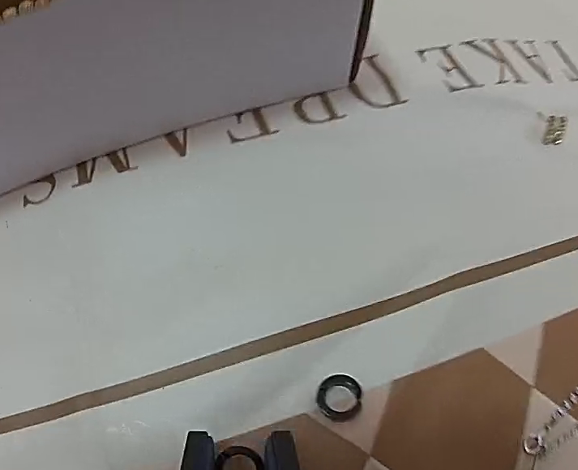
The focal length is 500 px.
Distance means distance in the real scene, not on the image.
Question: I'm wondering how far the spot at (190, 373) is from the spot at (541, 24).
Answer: Roughly 244 mm.

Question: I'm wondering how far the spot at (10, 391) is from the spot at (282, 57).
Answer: Roughly 141 mm.

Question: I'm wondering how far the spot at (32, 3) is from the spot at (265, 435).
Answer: Roughly 223 mm.

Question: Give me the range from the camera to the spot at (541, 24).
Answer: Roughly 226 mm.

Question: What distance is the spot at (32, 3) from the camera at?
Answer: Roughly 204 mm.

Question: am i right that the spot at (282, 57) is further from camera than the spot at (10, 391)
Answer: Yes.

